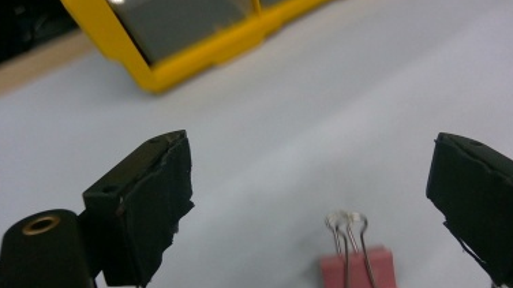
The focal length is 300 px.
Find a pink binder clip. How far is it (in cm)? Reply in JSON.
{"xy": [358, 272], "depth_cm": 17.0}
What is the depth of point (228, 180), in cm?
23.1
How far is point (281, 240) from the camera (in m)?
0.201
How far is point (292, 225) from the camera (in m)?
0.206
